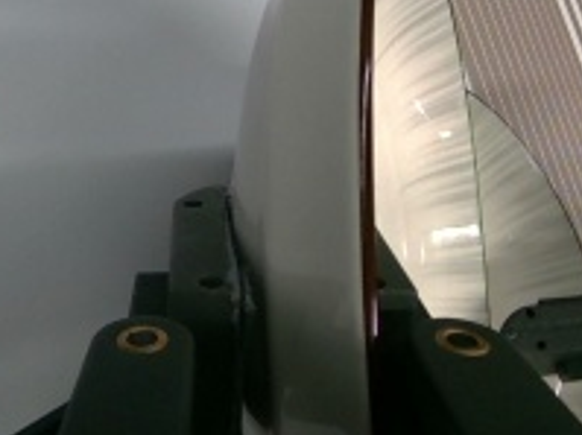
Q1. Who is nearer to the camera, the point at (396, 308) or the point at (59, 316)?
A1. The point at (396, 308).

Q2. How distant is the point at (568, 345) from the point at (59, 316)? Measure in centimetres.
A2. 16.2 cm.

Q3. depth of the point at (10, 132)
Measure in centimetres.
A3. 16.2 cm.

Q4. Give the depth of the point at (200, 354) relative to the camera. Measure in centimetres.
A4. 7.9 cm.

